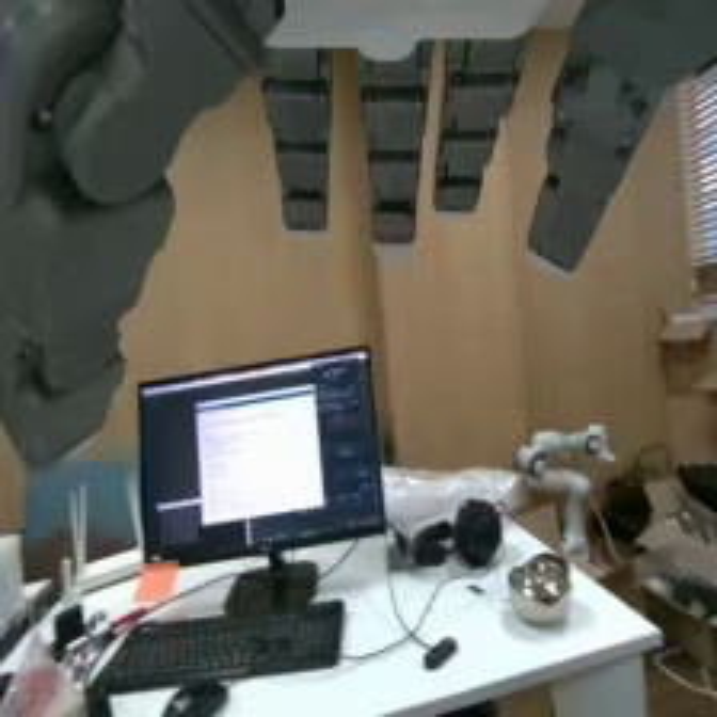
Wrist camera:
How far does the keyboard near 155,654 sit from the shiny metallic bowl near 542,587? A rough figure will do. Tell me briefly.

Roughly 73 cm in a straight line.

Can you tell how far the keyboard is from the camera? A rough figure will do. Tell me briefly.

Roughly 83 cm.

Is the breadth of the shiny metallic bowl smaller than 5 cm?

no

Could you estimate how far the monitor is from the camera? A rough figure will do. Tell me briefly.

I'd say 100 cm.

